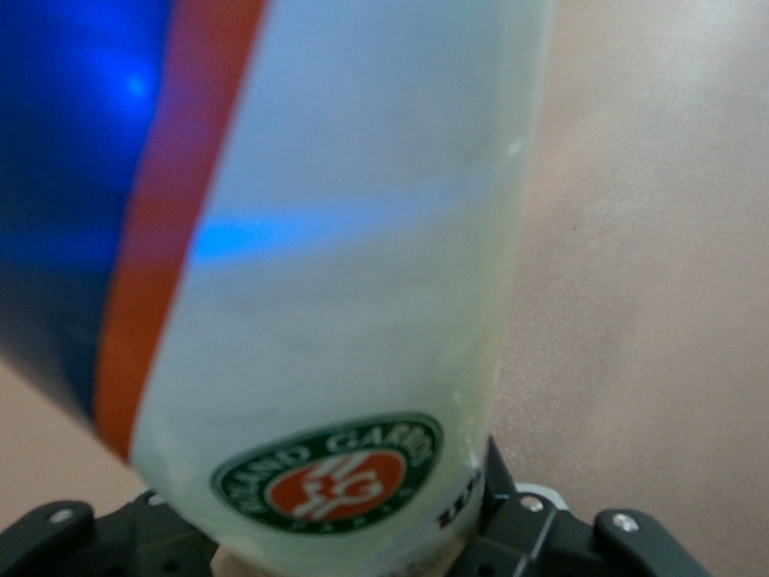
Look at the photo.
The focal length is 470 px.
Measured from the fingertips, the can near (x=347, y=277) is 12.4 cm away.
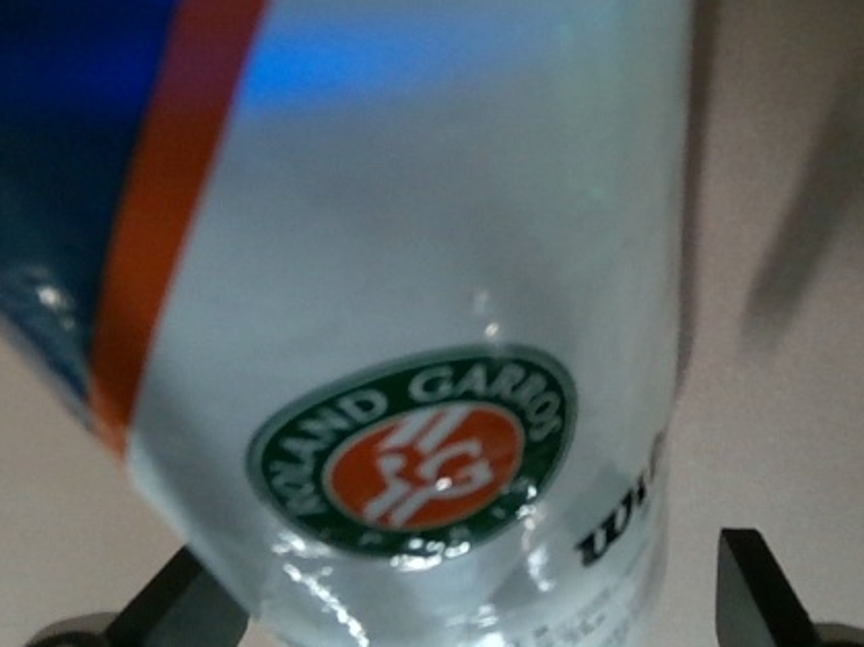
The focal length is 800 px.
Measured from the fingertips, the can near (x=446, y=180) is 13.5 cm away.
